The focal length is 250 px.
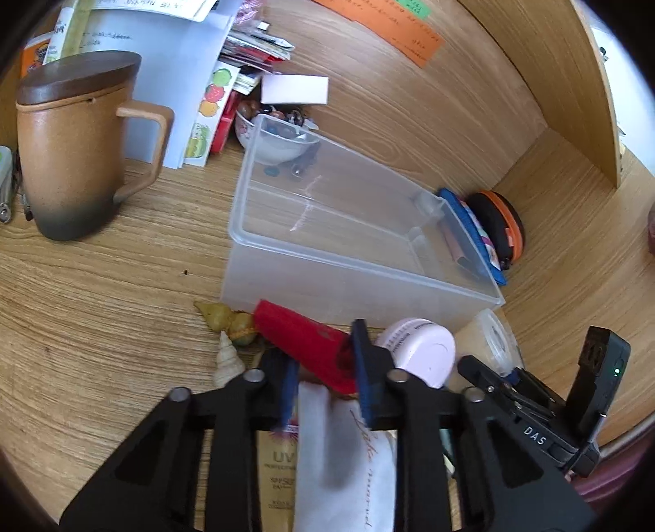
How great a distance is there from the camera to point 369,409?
68 millimetres

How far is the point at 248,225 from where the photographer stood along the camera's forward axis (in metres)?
0.206

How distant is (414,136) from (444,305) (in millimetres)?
300

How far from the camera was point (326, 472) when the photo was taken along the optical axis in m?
0.083

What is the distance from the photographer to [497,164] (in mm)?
410

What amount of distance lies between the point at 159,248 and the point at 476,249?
0.306 meters

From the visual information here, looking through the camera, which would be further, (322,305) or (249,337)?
(322,305)

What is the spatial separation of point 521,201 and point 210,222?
543mm

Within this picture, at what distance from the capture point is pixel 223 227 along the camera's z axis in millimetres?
192

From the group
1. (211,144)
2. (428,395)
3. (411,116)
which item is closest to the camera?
(428,395)

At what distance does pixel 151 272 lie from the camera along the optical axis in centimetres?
13.6

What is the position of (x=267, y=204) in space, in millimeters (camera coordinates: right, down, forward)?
(-58, -59, 234)

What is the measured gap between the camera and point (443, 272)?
11.37 inches

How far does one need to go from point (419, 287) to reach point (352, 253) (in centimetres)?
11.1

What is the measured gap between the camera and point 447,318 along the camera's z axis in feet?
0.727

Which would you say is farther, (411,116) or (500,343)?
(411,116)

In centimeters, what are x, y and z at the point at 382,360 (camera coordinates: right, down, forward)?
(2.0, 3.6, 8.8)

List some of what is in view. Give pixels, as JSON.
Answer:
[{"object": "soft red pouch", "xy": [303, 339]}, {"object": "clear bin", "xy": [360, 262]}]
